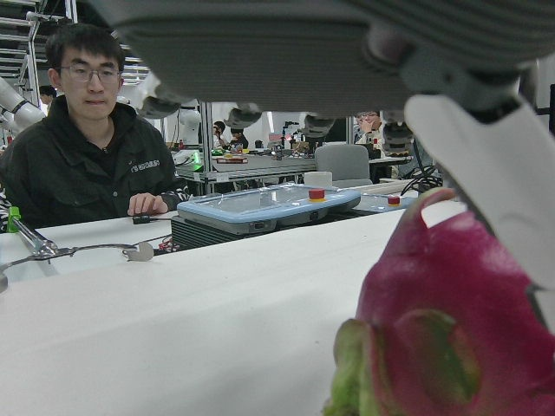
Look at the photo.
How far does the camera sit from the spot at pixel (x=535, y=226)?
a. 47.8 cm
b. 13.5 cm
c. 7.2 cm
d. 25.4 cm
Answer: c. 7.2 cm
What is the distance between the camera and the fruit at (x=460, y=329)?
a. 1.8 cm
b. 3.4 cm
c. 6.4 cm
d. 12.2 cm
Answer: d. 12.2 cm
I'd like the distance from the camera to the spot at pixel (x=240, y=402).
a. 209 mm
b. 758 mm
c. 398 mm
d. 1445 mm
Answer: a. 209 mm
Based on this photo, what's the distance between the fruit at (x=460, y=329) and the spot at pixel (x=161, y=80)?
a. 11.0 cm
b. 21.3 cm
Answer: a. 11.0 cm
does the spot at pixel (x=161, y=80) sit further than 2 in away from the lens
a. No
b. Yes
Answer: b. Yes
